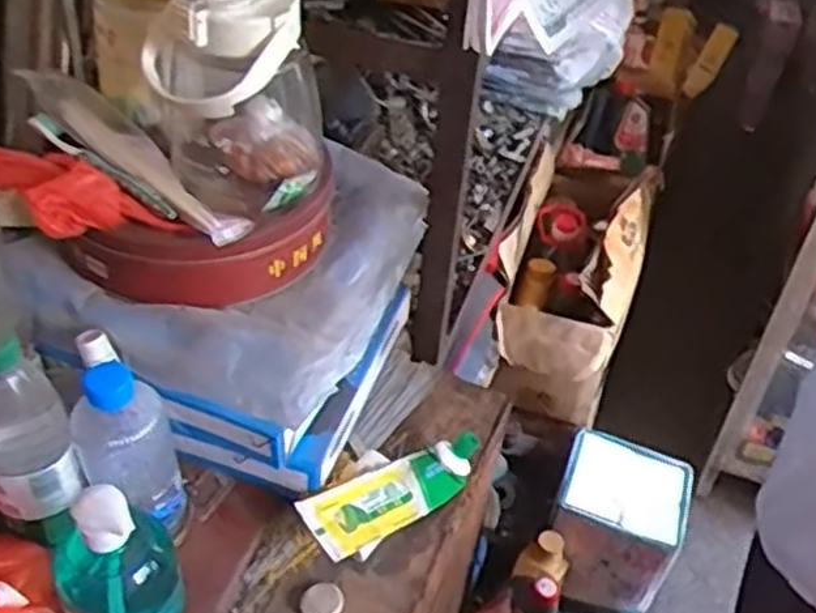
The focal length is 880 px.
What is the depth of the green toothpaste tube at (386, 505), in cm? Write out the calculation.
Endpoints: (301, 519), (479, 441)
True size ≈ 16.7 cm
Size in pixels = √((479 - 301)² + (519 - 441)²) = 194 px
Depth = focal length × true size / size in pixels = 880 × 16.7 / 194 = 75.8 cm
